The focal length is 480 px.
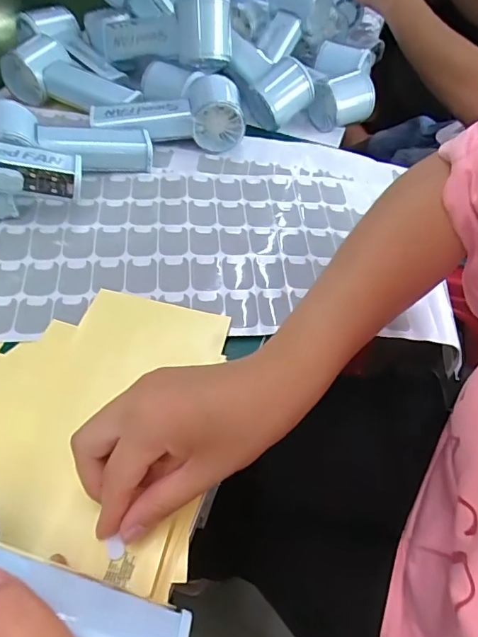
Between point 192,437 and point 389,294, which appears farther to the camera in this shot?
point 389,294

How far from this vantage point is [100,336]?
0.354 metres

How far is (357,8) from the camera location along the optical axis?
715 mm

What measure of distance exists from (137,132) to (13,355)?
0.253 m

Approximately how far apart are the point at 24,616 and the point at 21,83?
0.556 meters

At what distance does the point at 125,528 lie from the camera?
24.7cm

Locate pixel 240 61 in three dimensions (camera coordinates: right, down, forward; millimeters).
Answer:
(2, -289, 545)

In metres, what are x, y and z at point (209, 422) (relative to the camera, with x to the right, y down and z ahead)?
(-0.015, 0.051, 0.233)

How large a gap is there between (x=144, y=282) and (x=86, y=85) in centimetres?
28.3

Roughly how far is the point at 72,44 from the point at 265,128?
0.846ft

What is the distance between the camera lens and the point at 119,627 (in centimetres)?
19.5

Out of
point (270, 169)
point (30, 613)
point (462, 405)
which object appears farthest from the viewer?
point (270, 169)

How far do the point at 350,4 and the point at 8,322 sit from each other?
2.181ft

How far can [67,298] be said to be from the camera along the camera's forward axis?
379 millimetres

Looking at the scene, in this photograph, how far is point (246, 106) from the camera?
55.1 centimetres

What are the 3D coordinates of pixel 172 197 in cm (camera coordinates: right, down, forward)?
(-6.3, -11.4, 45.5)

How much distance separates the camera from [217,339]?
1.158ft

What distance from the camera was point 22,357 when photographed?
344mm

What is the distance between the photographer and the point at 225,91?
0.514 meters

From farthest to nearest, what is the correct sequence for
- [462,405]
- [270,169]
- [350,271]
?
[270,169]
[350,271]
[462,405]

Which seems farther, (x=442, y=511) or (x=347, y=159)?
(x=347, y=159)

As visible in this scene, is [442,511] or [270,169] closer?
[442,511]

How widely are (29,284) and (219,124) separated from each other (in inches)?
9.82
